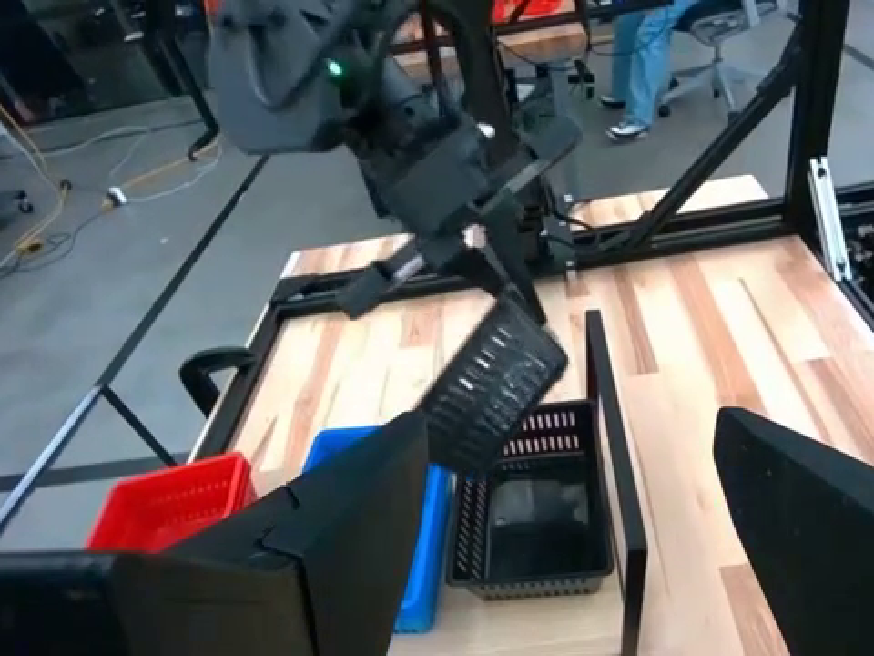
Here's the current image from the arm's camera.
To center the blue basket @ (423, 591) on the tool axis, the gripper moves 7.4 centimetres to the left and 24.5 centimetres down.
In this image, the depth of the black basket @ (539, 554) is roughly 46.4 centimetres.
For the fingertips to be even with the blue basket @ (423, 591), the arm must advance 21.9 centimetres.
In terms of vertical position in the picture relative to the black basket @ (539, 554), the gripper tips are further up.
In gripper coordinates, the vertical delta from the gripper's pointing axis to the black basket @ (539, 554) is 26.7 centimetres down.
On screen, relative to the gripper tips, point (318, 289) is higher.
